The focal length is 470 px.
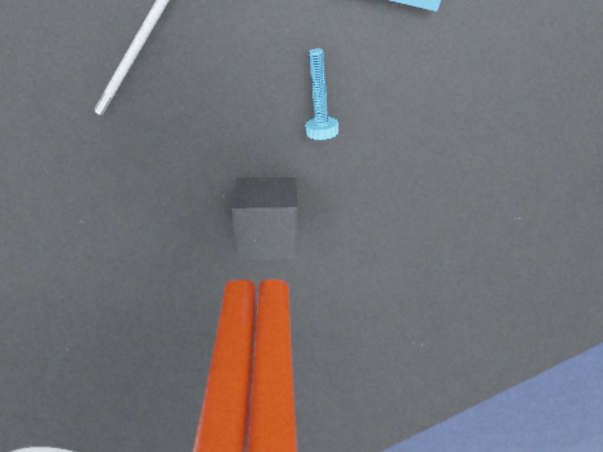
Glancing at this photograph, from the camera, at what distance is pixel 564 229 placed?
258 mm

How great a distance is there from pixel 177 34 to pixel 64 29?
0.148 ft

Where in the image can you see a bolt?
(320,119)

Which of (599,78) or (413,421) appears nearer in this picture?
(599,78)

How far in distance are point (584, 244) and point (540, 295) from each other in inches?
1.63

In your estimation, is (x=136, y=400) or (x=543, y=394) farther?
(x=543, y=394)

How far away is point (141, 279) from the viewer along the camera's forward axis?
0.880ft

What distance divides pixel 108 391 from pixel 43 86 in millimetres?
218

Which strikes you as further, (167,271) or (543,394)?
(543,394)

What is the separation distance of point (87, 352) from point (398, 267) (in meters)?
0.205

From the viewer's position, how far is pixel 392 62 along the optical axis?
0.662 feet

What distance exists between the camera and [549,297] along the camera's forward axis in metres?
0.288

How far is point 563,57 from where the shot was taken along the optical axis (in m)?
0.203

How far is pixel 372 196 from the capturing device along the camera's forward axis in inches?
9.49

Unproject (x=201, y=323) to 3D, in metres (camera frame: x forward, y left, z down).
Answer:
(0.291, 0.062, 0.060)

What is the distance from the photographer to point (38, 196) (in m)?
0.234

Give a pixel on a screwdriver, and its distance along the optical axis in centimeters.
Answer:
[138,43], 18.0 centimeters

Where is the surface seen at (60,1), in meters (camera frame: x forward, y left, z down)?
(0.183, 0.094, -0.088)

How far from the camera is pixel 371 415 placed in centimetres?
35.6
